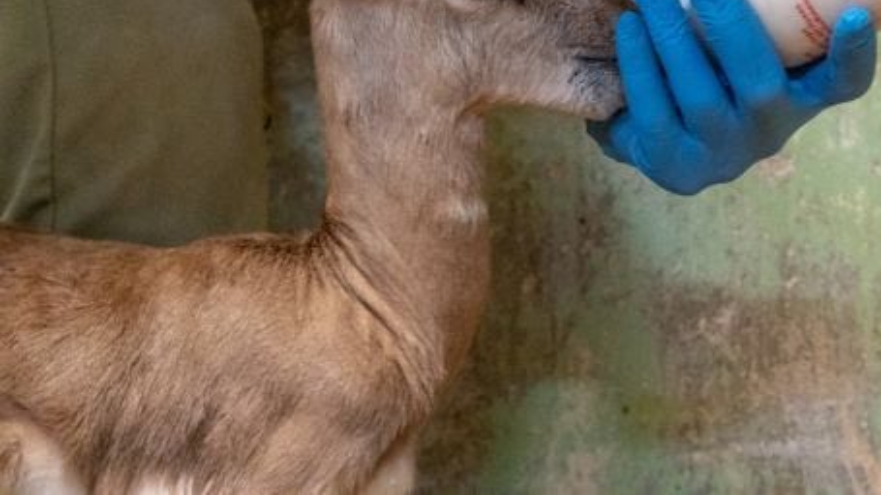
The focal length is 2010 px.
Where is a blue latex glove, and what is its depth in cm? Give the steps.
Location: (719, 84)
Edges: (589, 124), (876, 53)
Size in the image = sqrt((876 - 589)^2 + (124 - 53)^2) = 296 px
Physical size ≈ 12.3 cm
Distance from the camera = focal length * physical size / size in the image = 2010 * 12.3 / 296 = 83.5 cm
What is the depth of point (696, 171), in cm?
88.3
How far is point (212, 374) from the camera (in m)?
0.810
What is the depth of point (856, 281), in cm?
111.2
